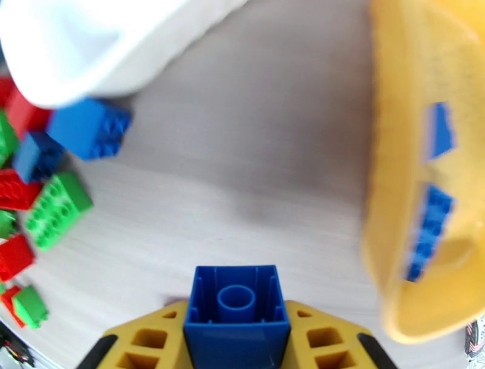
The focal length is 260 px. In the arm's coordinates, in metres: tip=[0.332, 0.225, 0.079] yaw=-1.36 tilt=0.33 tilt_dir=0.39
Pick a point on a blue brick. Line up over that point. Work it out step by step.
Blue brick: pixel (37, 158)
Where the gripper would land: (246, 313)
Offset right in the picture ≈ -0.135 m
Offset up in the picture ≈ 0.063 m
Picture right, in the arm's axes = (cos(yaw), sin(yaw)) = (cos(-1.36), sin(-1.36)) = (0.209, -0.978)
Picture up, in the arm's axes = (-sin(yaw), cos(yaw)) = (0.978, 0.209)
Move = offset right × picture right + offset up × picture up = -0.135 × (0.209, -0.978) + 0.063 × (0.978, 0.209) = (0.033, 0.145) m
New position = tip + move = (0.332, 0.225) + (0.033, 0.145) = (0.365, 0.370) m
Distance to move = √(0.033² + 0.145²) = 0.149 m
Already lined up (within 0.02 m)? 0.149 ≥ 0.02, so no
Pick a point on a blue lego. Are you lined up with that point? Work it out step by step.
Blue lego: pixel (223, 336)
Where the gripper would land: (246, 313)
Offset right in the picture ≈ -0.006 m
Offset up in the picture ≈ 0.009 m (measured parallel to the ground, though from here the point appears below the landing spot)
Picture right, in the arm's axes = (cos(yaw), sin(yaw)) = (cos(-1.36), sin(-1.36)) = (0.209, -0.978)
Picture up, in the arm's axes = (-sin(yaw), cos(yaw)) = (0.978, 0.209)
Move = offset right × picture right + offset up × picture up = -0.006 × (0.209, -0.978) + 0.009 × (0.978, 0.209) = (0.008, 0.008) m
New position = tip + move = (0.332, 0.225) + (0.008, 0.008) = (0.340, 0.233) m
Distance to move = √(0.008² + 0.008²) = 0.011 m
Lined up (within 0.02 m)? 0.011 < 0.02, so yes
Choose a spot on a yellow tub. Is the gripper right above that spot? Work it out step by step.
Yellow tub: pixel (428, 41)
Where the gripper would land: (246, 313)
Offset right in the picture ≈ 0.132 m
Offset up in the picture ≈ 0.148 m
Picture right, in the arm's axes = (cos(yaw), sin(yaw)) = (cos(-1.36), sin(-1.36)) = (0.209, -0.978)
Picture up, in the arm's axes = (-sin(yaw), cos(yaw)) = (0.978, 0.209)
Move = offset right × picture right + offset up × picture up = 0.132 × (0.209, -0.978) + 0.148 × (0.978, 0.209) = (0.172, -0.098) m
New position = tip + move = (0.332, 0.225) + (0.172, -0.098) = (0.504, 0.127) m
Distance to move = √(0.172² + (-0.098)²) = 0.198 m
Lined up (within 0.02 m)? 0.198 ≥ 0.02, so no
